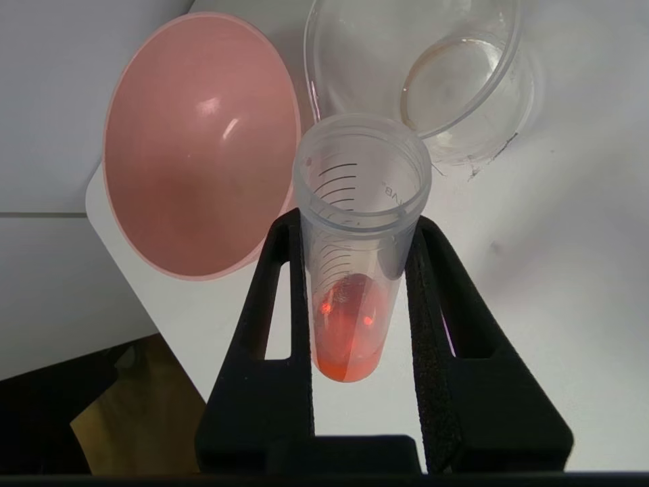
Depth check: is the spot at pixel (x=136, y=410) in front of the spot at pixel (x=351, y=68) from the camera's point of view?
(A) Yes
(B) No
(B) No
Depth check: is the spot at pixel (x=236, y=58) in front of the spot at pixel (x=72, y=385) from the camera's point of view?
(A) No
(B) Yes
(B) Yes
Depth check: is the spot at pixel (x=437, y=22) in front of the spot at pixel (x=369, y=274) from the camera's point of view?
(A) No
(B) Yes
(A) No
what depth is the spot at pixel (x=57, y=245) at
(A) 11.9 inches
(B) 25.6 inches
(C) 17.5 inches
(C) 17.5 inches
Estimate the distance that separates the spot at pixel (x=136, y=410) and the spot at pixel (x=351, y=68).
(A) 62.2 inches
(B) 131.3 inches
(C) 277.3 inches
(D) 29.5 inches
(A) 62.2 inches
